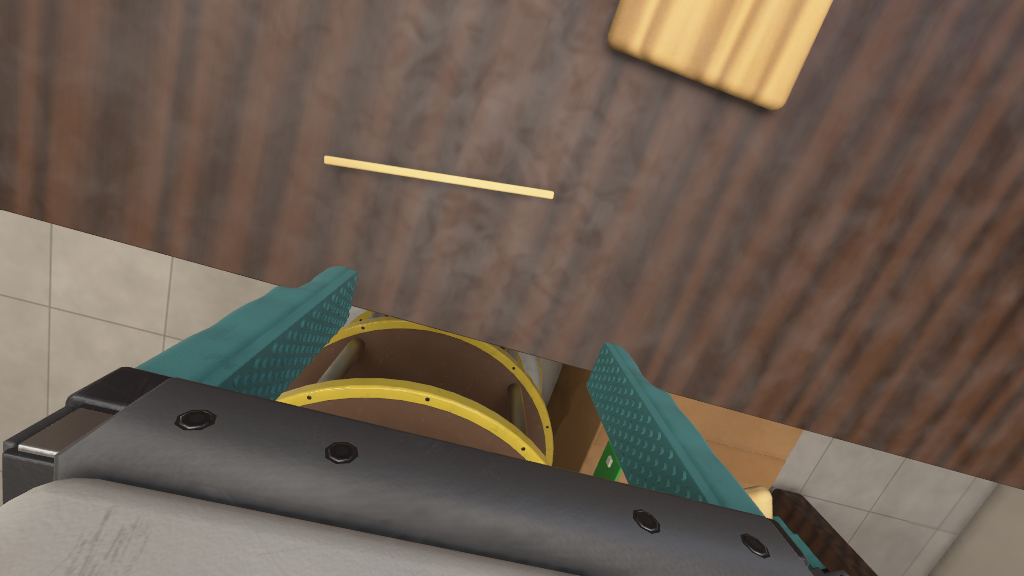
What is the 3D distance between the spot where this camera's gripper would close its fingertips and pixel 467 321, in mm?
267

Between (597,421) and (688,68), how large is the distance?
0.73 metres

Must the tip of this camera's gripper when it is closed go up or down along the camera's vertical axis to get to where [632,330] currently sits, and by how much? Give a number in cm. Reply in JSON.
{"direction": "down", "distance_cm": 2.8}

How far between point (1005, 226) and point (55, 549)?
711 mm

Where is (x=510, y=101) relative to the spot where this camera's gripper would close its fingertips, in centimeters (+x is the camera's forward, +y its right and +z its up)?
(20.3, 1.3, 19.3)

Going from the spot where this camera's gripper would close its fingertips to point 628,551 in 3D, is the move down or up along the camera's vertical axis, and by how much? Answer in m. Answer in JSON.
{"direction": "down", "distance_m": 0.020}

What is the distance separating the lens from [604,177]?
0.41m

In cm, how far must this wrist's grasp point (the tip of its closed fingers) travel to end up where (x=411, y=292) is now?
26.8

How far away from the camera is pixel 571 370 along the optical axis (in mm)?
1175

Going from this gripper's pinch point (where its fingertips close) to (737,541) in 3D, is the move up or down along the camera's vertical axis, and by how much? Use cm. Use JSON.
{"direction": "down", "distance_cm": 2.4}

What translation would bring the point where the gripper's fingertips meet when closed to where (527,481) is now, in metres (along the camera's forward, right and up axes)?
(-0.115, 0.017, -0.013)

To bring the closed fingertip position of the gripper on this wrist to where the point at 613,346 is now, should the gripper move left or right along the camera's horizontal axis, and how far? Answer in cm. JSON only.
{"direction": "right", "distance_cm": 6.0}

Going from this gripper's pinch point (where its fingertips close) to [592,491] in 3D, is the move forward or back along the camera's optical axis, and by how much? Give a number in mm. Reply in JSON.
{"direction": "back", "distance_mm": 112}

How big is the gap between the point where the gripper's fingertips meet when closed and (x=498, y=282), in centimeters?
25.5

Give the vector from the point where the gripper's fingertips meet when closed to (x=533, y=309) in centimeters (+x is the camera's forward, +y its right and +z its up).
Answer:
(26.4, 3.8, -0.4)

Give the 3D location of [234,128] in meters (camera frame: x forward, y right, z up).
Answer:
(0.383, -0.256, 0.147)

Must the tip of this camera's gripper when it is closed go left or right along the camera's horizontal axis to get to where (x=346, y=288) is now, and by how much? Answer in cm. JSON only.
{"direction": "left", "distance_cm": 5.0}

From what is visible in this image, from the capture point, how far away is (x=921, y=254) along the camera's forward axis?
0.45 metres

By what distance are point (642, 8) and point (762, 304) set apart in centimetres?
32.3

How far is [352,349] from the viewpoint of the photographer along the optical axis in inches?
27.50
